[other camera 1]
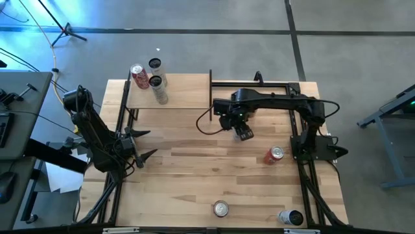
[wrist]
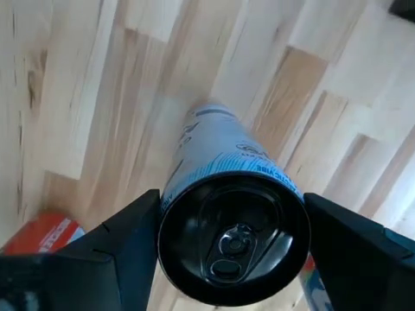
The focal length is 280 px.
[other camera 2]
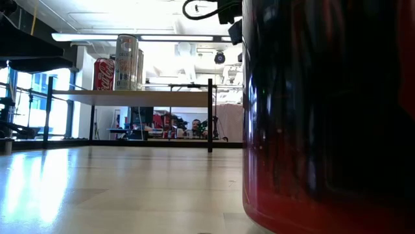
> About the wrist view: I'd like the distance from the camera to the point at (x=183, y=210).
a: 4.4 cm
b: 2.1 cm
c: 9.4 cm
c
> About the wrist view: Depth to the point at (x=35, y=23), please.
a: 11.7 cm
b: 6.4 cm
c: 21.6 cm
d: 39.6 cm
c
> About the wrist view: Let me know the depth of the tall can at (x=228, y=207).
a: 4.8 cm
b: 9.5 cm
b
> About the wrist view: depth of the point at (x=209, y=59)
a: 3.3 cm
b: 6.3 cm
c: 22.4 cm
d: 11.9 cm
c
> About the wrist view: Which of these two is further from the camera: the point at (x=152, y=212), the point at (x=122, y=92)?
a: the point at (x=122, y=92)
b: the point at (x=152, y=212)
a
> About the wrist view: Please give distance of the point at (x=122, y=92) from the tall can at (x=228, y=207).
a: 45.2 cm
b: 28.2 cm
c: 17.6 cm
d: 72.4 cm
c
